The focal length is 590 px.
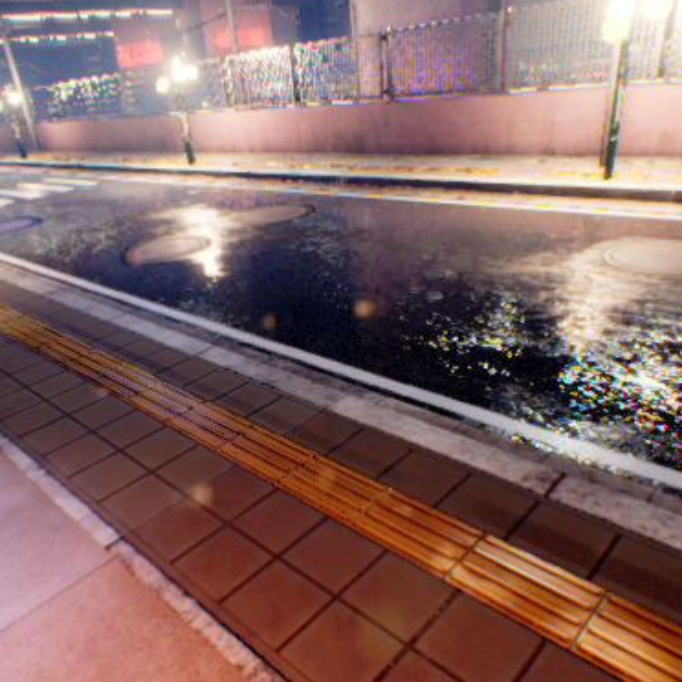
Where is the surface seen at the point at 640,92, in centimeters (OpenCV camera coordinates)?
(445, -366, 955)

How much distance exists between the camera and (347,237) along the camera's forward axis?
8.09 meters

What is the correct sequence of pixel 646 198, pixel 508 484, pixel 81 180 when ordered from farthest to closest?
pixel 81 180 → pixel 646 198 → pixel 508 484

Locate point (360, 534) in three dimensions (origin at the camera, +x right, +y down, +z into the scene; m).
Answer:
(0.08, 0.87, 2.58)

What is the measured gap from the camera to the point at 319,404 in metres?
3.66

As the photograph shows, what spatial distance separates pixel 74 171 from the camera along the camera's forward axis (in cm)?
1833

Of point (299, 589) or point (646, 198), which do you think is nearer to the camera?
point (299, 589)

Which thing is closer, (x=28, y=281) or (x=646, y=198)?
(x=28, y=281)

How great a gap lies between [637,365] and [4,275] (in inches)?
273

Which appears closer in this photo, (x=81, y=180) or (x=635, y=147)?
(x=635, y=147)

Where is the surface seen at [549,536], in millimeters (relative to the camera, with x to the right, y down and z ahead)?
(876, 839, 2510)

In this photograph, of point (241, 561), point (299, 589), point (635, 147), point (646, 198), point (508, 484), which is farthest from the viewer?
point (635, 147)

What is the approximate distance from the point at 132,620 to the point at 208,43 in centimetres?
4693

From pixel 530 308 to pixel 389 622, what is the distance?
374cm

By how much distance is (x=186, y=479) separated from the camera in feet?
9.94

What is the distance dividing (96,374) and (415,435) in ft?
8.16

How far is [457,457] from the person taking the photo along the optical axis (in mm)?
3060

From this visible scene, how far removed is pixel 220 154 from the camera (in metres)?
16.3

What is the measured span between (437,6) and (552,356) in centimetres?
1088

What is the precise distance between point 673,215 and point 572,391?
4.75m

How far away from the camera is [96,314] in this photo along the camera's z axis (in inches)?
217

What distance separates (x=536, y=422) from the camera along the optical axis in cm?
369

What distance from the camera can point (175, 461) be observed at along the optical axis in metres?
3.19
